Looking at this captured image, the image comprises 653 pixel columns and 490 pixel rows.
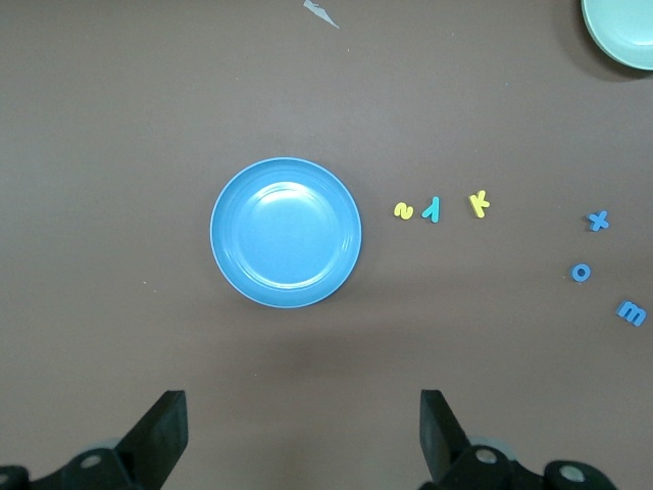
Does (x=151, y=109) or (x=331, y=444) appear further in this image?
(x=331, y=444)

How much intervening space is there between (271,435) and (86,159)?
0.464 meters

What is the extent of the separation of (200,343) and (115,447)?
0.466 meters

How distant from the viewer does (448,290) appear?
21.75 inches

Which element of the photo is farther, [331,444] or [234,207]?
[331,444]

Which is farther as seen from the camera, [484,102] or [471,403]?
[471,403]

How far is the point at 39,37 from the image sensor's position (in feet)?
1.663

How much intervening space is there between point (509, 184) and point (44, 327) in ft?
2.225

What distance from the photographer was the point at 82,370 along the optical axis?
1.844 ft

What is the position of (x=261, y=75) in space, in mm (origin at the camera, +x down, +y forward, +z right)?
(-228, 515, -89)

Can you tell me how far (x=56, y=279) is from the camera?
0.546 m

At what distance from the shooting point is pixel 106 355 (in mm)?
560

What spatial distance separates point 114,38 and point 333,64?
0.935ft

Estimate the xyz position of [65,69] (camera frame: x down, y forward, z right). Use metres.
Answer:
(-0.235, 0.512, -0.345)

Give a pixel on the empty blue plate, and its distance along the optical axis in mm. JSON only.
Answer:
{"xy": [287, 233], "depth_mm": 534}

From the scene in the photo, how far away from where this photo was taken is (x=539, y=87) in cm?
52.0

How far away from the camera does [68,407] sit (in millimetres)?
569

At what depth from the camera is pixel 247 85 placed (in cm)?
51.6
